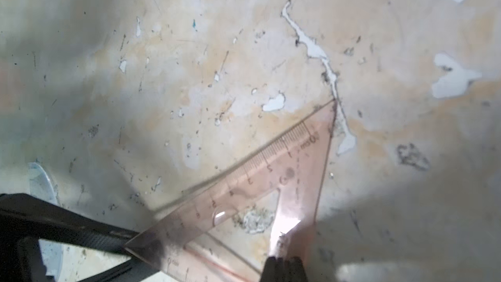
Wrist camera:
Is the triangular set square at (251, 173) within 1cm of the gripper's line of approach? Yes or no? No.
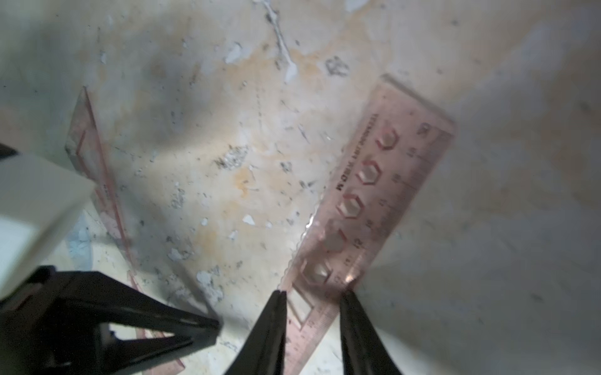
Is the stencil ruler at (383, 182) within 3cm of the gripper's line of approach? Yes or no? No.
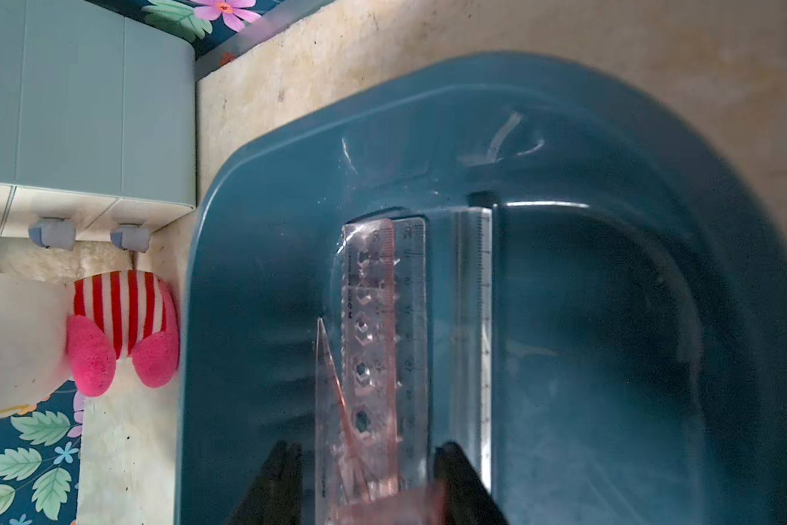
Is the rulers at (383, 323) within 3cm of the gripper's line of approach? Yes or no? Yes.
